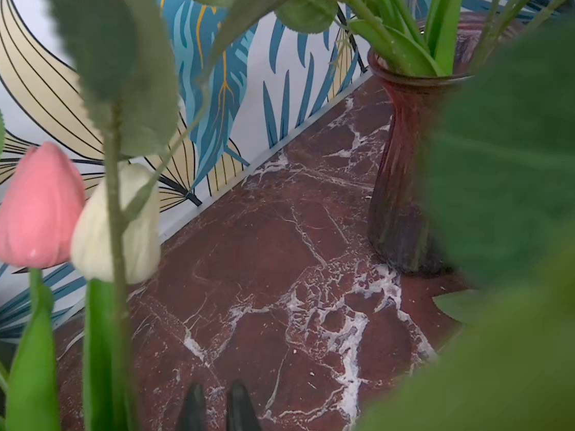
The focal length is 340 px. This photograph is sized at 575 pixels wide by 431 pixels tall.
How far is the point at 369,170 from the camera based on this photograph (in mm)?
530

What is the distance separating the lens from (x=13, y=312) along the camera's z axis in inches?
15.63

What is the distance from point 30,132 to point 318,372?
0.39 meters

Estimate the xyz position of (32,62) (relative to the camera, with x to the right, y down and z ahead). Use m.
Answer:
(-0.274, -0.155, 0.319)

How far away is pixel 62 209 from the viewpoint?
11.6cm

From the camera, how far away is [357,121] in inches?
24.13

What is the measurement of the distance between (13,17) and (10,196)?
1.016 ft

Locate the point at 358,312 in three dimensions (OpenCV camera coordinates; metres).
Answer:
(0.069, 0.094, 0.388)

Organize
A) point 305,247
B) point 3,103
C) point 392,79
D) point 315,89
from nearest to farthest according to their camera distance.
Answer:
point 392,79 < point 3,103 < point 305,247 < point 315,89

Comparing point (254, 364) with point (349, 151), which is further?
point (349, 151)

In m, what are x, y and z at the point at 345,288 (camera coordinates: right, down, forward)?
(0.060, 0.075, 0.408)

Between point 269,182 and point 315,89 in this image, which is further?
point 315,89

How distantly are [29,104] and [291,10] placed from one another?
0.975 ft

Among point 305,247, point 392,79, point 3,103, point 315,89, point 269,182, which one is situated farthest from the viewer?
point 315,89

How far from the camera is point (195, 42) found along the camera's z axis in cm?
45.3

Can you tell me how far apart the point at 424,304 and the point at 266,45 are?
0.41 metres

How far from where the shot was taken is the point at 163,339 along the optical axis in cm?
39.0

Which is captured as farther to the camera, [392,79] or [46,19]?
[46,19]

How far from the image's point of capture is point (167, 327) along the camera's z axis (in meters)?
0.40

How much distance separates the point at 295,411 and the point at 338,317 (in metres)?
0.10

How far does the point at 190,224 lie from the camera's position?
20.04 inches

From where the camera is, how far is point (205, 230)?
499 mm

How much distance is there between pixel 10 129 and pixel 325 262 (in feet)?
1.28
